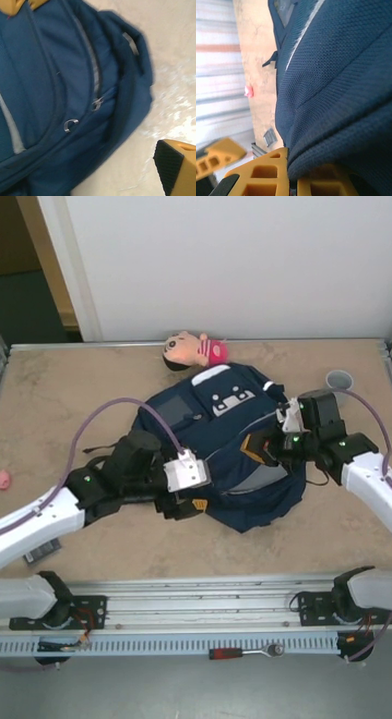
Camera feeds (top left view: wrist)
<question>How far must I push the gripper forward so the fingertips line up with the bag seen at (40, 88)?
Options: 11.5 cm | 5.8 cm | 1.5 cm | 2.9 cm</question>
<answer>5.8 cm</answer>
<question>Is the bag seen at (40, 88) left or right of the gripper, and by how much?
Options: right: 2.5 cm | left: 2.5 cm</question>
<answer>left: 2.5 cm</answer>
